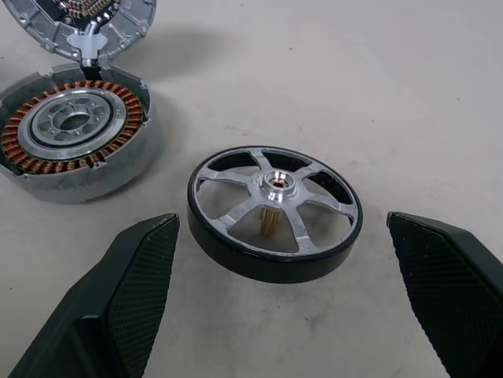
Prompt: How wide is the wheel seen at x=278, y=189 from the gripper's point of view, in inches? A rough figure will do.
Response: Somewhere near 3 inches.

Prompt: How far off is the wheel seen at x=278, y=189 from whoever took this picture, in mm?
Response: The camera is 141 millimeters from the wheel seen at x=278, y=189.

